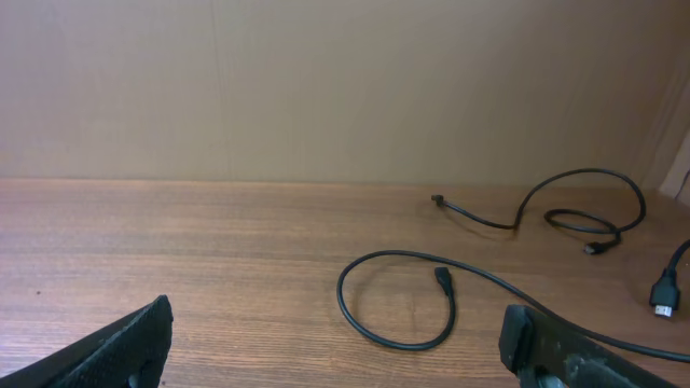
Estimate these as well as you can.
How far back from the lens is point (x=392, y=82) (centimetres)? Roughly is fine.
56

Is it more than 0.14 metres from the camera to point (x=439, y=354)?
yes

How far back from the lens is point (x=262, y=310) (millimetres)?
352

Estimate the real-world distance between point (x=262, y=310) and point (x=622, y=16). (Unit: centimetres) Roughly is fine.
64

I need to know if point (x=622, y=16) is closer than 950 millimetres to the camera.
yes

